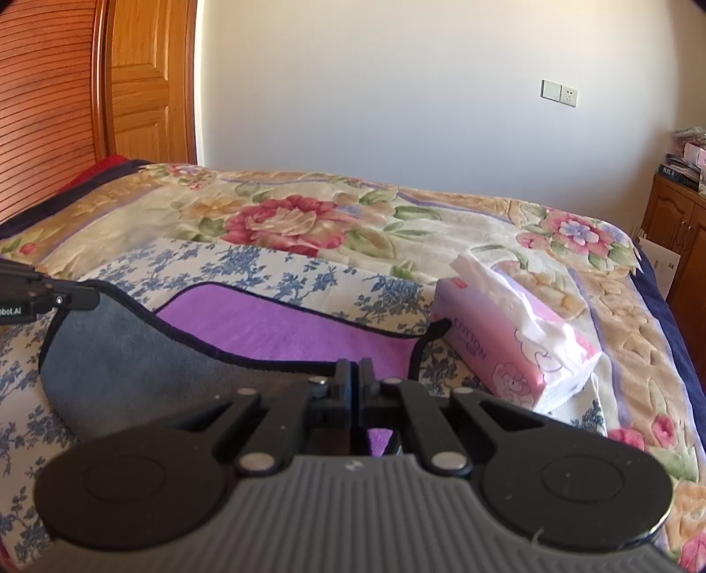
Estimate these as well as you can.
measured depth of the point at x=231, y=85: 58.5 in.
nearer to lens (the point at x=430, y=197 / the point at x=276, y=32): The point at x=430, y=197.
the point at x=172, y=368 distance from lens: 7.2 in.
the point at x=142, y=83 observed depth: 45.6 in.
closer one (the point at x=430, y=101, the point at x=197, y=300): The point at x=197, y=300.
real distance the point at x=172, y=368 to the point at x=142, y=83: 69.4 in.
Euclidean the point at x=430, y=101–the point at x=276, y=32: 34.8 in.
